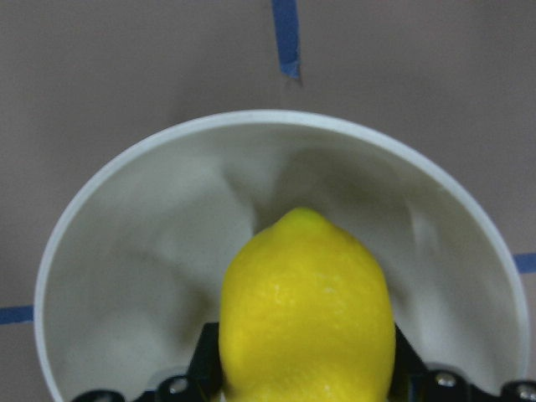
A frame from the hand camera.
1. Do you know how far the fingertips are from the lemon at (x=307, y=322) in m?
around 0.050 m
